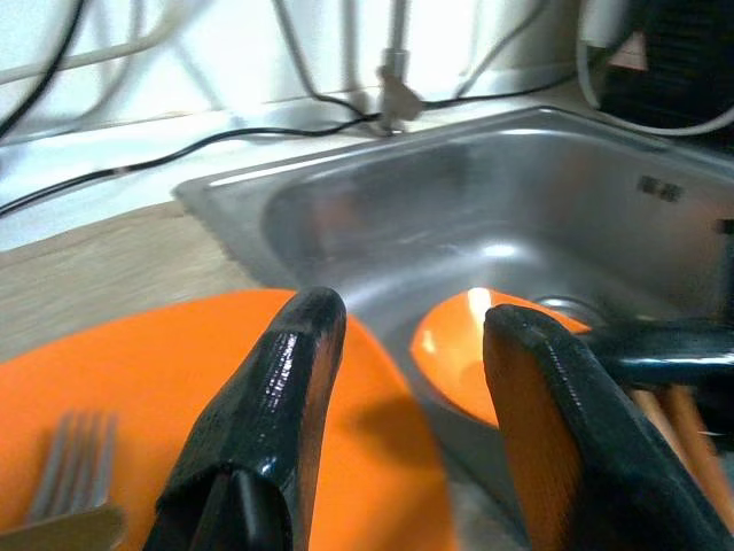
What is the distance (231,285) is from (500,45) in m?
0.579

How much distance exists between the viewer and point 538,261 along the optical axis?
2.184ft

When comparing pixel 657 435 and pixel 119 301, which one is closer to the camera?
pixel 657 435

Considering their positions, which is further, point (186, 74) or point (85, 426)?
point (186, 74)

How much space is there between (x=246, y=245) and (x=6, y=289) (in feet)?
0.483

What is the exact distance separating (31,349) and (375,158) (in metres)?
0.357

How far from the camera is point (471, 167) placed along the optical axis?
592mm

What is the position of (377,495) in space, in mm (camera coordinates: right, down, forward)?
(2, 85, 183)

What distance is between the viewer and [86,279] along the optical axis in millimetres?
293

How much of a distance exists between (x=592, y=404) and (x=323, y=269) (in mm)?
451

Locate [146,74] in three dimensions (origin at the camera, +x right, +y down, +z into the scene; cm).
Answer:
(-20.5, -18.7, 42.1)

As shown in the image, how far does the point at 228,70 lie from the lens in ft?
1.523

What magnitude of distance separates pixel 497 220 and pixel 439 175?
0.469 feet

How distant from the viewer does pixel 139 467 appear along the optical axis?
189 millimetres

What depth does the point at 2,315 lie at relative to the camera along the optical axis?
0.864 ft

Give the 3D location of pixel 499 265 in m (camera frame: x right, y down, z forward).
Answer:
(0.182, -0.018, 0.662)

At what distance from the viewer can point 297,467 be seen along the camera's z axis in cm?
6.0

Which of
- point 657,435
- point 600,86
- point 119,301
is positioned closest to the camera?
point 657,435

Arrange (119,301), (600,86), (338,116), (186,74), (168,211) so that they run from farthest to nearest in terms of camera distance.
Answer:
(600,86)
(338,116)
(186,74)
(168,211)
(119,301)

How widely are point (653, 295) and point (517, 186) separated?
0.220 meters

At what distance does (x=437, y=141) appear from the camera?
54.8 centimetres

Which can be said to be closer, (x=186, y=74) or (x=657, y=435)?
(x=657, y=435)

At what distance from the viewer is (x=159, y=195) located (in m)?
0.400
